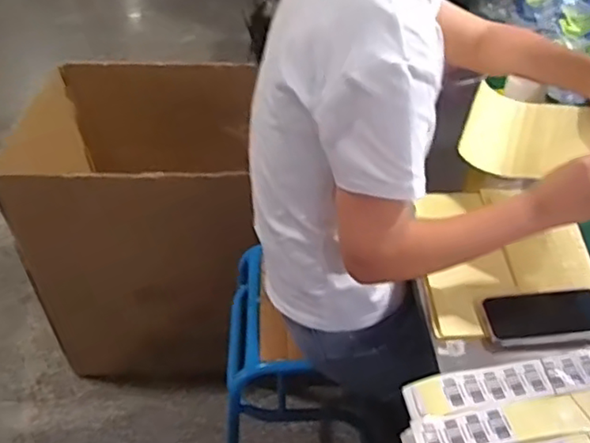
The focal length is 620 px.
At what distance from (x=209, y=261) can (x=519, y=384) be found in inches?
34.11

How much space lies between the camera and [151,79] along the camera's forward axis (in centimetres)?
149.7

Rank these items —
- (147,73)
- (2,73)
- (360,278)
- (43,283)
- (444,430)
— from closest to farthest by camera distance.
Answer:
(444,430)
(360,278)
(43,283)
(147,73)
(2,73)

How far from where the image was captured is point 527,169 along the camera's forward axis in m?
0.818

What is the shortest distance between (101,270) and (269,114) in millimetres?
766

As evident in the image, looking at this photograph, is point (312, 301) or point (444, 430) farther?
point (312, 301)

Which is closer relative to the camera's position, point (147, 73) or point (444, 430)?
point (444, 430)

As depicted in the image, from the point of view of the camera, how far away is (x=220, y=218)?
4.529 ft

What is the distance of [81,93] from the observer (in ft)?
4.959

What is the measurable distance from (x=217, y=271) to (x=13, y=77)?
62.58 inches

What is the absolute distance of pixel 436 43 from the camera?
26.49 inches

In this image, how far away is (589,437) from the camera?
0.637 metres

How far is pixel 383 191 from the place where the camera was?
26.99 inches

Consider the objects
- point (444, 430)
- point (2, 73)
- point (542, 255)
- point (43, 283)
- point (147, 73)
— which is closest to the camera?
point (444, 430)

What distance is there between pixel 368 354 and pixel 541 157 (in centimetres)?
37.0

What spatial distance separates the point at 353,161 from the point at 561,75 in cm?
38.7

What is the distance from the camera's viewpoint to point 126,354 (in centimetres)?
146.1

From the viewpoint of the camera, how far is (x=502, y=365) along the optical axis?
2.346ft

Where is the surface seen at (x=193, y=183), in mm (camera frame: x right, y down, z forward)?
(-209, -78, 1326)

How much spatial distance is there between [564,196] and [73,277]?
1.031m

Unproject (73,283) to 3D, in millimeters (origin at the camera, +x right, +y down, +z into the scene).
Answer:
(-472, 136, 1371)

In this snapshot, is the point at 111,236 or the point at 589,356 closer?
the point at 589,356

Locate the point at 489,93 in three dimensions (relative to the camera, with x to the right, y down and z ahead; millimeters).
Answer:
(265, -173, 836)
